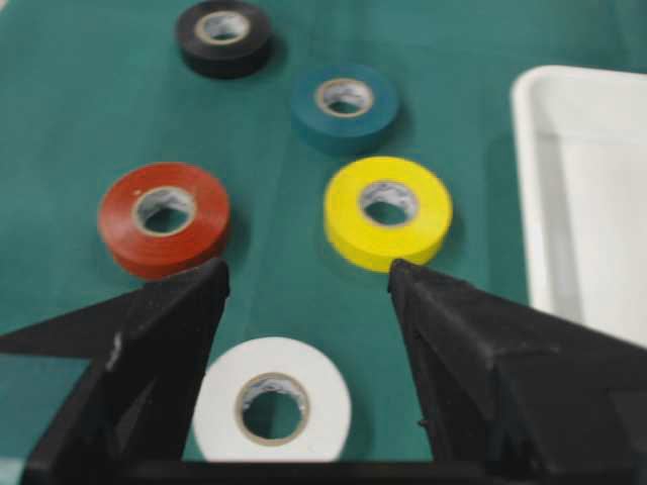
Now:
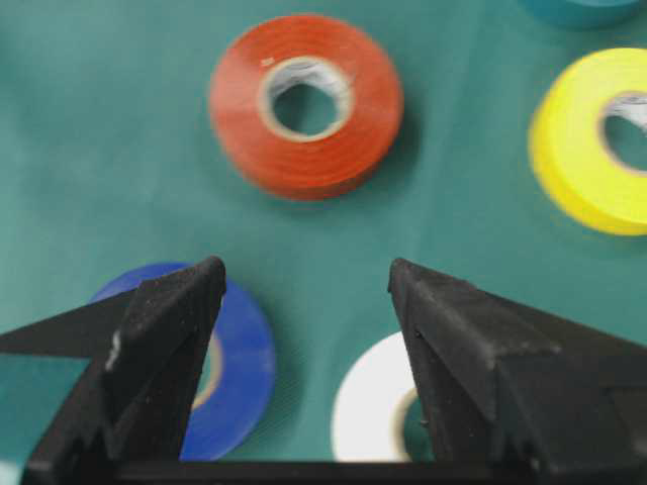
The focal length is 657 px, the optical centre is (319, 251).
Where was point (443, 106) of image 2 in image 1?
[263, 210]
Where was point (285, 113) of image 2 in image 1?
[154, 227]
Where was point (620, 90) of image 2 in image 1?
[371, 181]
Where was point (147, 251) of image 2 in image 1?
hidden
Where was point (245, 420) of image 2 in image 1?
hidden
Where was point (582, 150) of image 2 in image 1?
[351, 218]
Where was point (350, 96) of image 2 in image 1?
[194, 206]
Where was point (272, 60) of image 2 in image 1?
[140, 191]
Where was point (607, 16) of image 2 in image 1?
[361, 143]
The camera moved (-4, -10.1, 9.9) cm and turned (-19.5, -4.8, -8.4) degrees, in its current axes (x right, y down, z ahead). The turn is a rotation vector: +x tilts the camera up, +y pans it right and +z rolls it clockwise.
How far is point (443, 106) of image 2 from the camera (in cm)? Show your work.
Match in image 1: (263, 210)
Lens distortion: small
Without the rotation = (263, 210) rotated by (19.5, 4.8, 8.4) degrees = (341, -32)
Disparity in y = -32 - 106 = -138 px
Pixels from centre = -32 - 251 = -283 px
Depth = (focal length * move down - pixels from centre * move ahead) / disparity = (657 * (-10.1) - (-283) * 9.9) / (-138) = (-6635.7 - (-2801.7)) / (-138) = -3834 / (-138) = 27.8 cm
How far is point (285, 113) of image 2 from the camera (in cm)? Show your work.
Match in image 1: (154, 227)
Lens distortion: small
Without the rotation = (154, 227) rotated by (19.5, 4.8, 8.4) degrees = (224, -28)
Disparity in y = -28 - 113 = -141 px
Pixels from centre = -28 - 251 = -279 px
Depth = (focal length * move down - pixels from centre * move ahead) / disparity = (657 * (-10.1) - (-279) * 9.9) / (-141) = (-6635.7 - (-2762.1)) / (-141) = -3873.6 / (-141) = 27.5 cm
